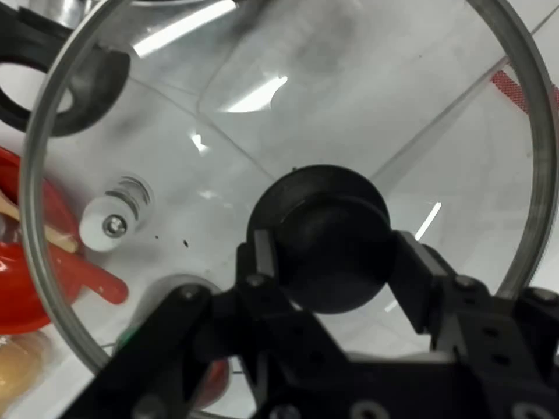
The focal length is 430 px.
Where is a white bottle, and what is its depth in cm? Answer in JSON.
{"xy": [118, 211], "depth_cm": 31.0}
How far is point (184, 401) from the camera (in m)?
0.106
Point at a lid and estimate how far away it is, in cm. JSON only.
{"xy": [276, 88], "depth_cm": 31.4}
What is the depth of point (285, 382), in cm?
8.9
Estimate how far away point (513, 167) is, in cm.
32.4
